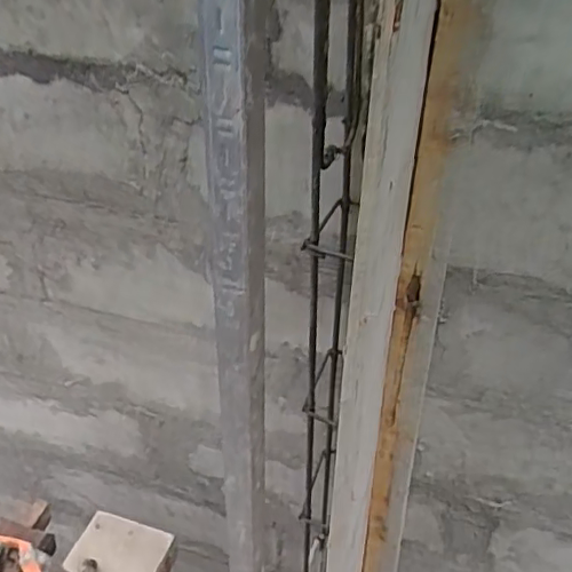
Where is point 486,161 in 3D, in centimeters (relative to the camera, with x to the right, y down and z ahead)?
(22.1, -13.7, 71.8)

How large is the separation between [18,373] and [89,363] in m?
0.195

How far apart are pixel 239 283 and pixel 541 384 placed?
1.684 ft

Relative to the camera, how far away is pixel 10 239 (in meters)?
1.033

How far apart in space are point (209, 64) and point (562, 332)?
1.875 ft

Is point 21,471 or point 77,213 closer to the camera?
point 77,213

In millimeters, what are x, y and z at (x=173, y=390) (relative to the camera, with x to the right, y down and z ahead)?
(-195, 181, 1110)

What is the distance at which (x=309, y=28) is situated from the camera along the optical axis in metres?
0.676

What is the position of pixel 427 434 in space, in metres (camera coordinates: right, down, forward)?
(0.215, 0.226, 0.984)

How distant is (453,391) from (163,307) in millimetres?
460

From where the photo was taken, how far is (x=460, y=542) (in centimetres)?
107.9

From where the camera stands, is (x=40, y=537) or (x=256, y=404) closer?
(x=256, y=404)

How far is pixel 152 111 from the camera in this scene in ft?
2.678

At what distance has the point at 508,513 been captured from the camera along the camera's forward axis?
3.303 ft

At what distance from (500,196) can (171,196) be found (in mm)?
429

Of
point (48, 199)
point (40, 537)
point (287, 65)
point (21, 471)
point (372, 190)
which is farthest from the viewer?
point (21, 471)

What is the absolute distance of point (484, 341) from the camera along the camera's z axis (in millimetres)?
861

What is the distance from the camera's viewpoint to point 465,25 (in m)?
0.621

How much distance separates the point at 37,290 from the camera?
1.088m

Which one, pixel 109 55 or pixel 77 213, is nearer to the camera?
pixel 109 55

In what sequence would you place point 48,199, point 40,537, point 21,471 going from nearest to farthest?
point 48,199, point 40,537, point 21,471

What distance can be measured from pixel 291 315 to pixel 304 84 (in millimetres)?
341

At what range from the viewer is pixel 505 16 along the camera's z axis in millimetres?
621
